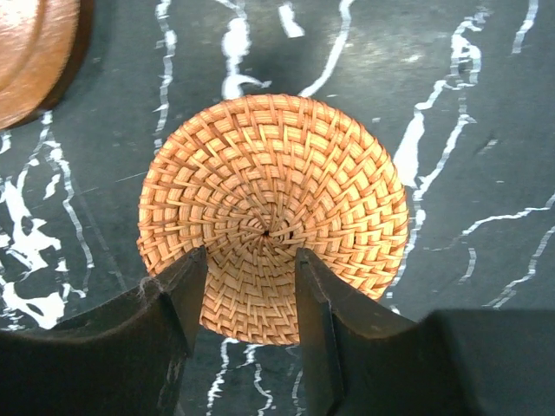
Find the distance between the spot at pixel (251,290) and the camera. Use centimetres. The distance from the camera to the spot at pixel (251,290) is 15.9 cm.
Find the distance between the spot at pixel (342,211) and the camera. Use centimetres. The distance from the camera to the spot at pixel (342,211) is 14.6 cm.
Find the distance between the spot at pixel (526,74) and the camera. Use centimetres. The distance from the camera to the spot at pixel (526,74) is 13.3 cm.
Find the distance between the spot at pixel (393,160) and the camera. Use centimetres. The distance from the camera to the spot at pixel (393,160) is 14.4 cm.
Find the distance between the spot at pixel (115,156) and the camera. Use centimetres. The distance from the camera to the spot at pixel (115,156) is 14.5 cm.
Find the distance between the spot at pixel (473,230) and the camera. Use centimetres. The distance from the camera to the spot at pixel (473,230) is 15.3 cm.
